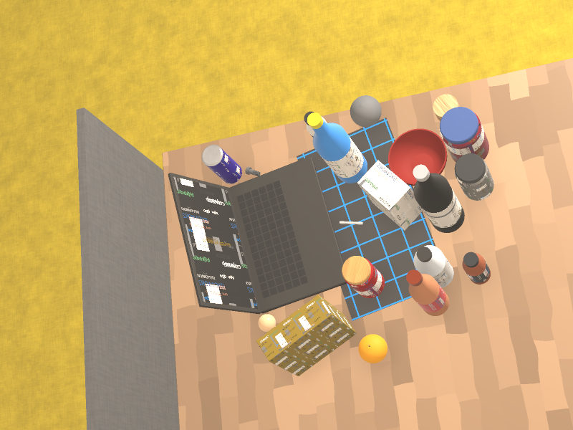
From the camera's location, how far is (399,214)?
2.281 meters

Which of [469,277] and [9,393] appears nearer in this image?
[469,277]

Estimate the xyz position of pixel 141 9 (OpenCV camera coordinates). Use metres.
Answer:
(-0.539, -0.763, 3.916)

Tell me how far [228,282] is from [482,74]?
1429mm

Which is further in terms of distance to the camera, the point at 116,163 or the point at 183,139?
the point at 183,139

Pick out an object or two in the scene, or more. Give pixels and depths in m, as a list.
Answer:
- box (390, 195): 2.236 m

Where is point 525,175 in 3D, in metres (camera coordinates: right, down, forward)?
(0.525, -0.086, 2.314)

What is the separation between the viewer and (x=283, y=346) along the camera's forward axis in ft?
7.092

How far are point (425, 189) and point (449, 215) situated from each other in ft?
0.447

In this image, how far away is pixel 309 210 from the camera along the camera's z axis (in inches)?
96.09

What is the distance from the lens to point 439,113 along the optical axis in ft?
7.806

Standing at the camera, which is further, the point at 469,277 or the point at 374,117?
the point at 374,117

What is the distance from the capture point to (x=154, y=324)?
2512 mm

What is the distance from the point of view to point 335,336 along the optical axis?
7.436ft

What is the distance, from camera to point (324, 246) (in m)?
2.402

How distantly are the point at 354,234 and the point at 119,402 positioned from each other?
642 millimetres

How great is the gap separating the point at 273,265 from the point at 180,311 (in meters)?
0.253

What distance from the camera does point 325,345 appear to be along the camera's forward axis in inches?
89.72
